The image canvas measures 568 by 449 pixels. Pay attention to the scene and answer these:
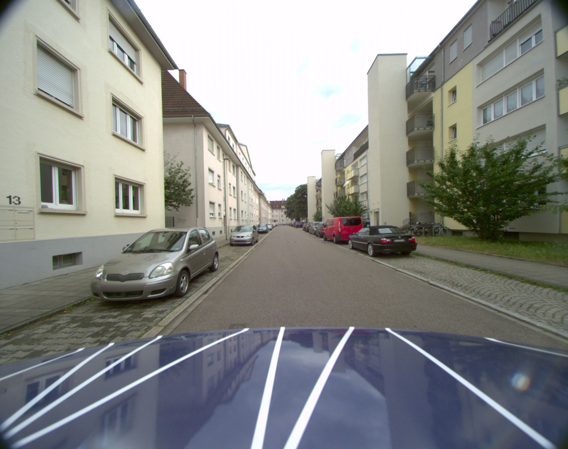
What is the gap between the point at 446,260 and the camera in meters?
7.84

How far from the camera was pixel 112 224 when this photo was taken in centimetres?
765

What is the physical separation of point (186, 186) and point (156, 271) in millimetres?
13387

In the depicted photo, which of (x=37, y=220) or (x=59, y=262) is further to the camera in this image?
(x=59, y=262)

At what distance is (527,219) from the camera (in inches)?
429

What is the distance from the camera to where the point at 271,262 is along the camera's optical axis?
342 inches

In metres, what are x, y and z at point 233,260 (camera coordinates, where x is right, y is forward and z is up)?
(-2.28, 9.25, -1.65)

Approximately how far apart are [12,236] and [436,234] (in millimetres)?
19235

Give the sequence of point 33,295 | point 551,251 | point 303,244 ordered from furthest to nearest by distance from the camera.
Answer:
1. point 303,244
2. point 551,251
3. point 33,295

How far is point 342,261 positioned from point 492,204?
863 centimetres

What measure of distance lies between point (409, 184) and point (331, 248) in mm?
11045

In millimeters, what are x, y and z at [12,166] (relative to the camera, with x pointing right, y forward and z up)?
(-6410, 4809, 1376)

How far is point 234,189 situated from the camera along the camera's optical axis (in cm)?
2942

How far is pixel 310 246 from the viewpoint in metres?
13.7

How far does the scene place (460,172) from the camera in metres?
9.98

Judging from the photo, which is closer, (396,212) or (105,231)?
(105,231)

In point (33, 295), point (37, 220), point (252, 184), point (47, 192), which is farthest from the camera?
point (252, 184)

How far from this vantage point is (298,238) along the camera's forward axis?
20.7 m

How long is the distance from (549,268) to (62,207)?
1481cm

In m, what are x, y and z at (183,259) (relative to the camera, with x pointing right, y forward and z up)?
(-2.34, 4.73, -0.81)

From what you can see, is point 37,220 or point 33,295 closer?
point 33,295

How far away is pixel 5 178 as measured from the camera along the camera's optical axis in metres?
4.68

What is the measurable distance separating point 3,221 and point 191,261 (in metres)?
4.27
